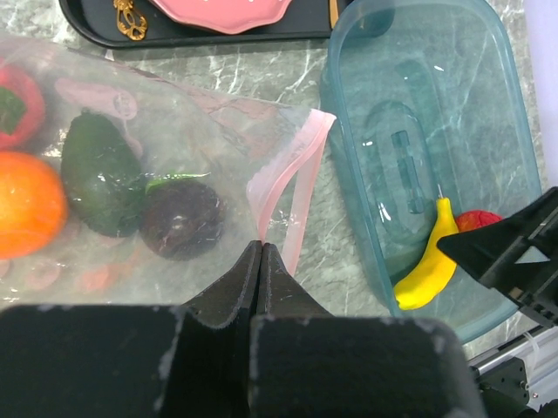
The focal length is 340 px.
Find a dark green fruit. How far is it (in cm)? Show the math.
Position in the image: (111, 171)
Endpoints: (103, 116), (103, 234)
Size in pixels = 234 - 116 = 118 px
Physical size ≈ 9.9 cm
Depth = focal length · physical size / size in pixels = 340 · 9.9 / 118 = 28.5 cm
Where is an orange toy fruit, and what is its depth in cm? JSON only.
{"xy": [39, 185], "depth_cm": 23.7}
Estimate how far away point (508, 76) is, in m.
0.394
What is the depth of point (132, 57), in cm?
30.8
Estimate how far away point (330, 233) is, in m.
0.382
